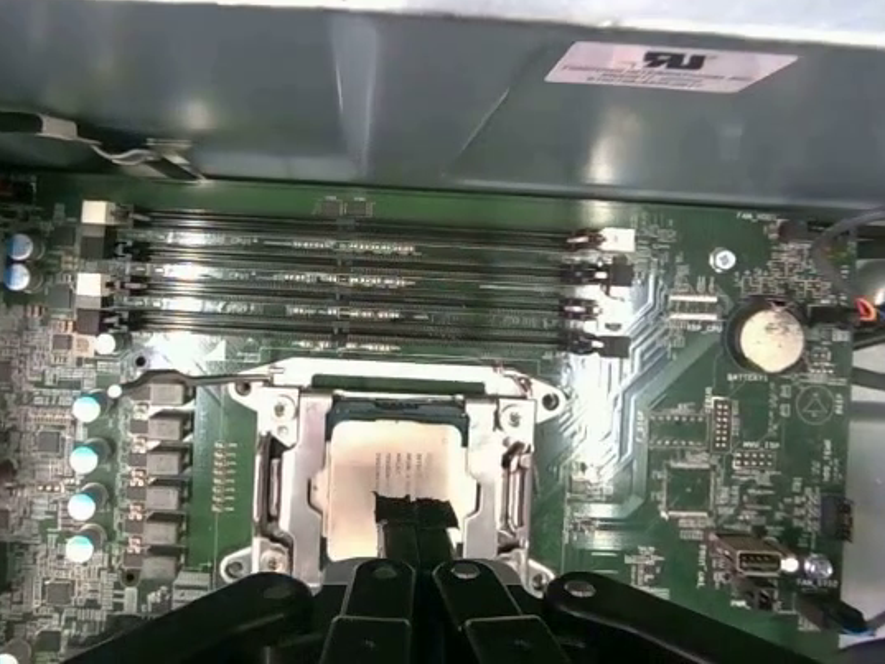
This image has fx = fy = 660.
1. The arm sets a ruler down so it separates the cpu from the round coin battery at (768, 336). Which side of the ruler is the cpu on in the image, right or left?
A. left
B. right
A
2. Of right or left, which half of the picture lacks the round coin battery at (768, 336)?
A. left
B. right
A
